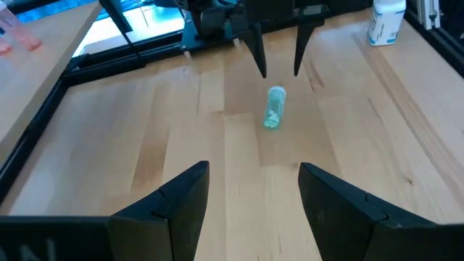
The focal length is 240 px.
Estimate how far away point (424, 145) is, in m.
0.269
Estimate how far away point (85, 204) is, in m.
0.342
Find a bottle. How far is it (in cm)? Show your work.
Position in the image: (275, 108)
Edges: (271, 128), (278, 86)
Apparent size = √((278 - 271)² + (128 - 86)²) = 43 px
True size ≈ 6.4 cm
Depth = focal length × true size / apparent size = 240 × 6.4 / 43 = 35.7 cm
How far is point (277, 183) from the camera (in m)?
0.287
